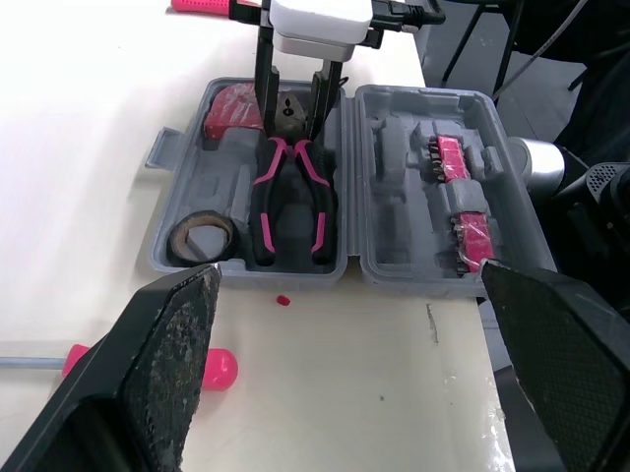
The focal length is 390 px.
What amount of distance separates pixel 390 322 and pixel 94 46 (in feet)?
1.318

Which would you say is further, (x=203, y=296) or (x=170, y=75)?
(x=170, y=75)

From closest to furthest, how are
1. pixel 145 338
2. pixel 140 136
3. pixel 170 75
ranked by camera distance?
pixel 145 338
pixel 140 136
pixel 170 75

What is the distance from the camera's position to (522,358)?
84 mm

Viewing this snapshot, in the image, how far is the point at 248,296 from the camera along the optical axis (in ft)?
0.754

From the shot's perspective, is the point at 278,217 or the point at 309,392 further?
the point at 278,217

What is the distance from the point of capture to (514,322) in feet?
0.287

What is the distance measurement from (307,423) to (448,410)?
0.072 meters

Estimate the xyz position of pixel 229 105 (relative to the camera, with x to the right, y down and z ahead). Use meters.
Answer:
(-0.073, -0.105, 0.313)

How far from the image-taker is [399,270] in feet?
0.751

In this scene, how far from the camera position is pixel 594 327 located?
0.064 m

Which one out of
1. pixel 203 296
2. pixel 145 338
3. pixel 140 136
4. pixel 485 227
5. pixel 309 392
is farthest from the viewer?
pixel 140 136

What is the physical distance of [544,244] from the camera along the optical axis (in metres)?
0.245

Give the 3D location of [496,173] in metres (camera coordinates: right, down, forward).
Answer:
(0.129, -0.046, 0.284)

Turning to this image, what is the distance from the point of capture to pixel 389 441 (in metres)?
0.189

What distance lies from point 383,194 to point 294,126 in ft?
0.285

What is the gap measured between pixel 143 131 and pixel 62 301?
155mm

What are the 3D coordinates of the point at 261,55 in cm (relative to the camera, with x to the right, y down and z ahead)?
(-3.6, -11.1, 23.7)

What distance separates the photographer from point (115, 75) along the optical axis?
364 mm

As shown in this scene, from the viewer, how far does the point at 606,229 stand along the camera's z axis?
0.302 metres

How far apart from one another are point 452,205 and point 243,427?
184 mm

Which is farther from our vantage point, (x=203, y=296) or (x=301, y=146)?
(x=301, y=146)

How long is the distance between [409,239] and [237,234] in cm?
10.9
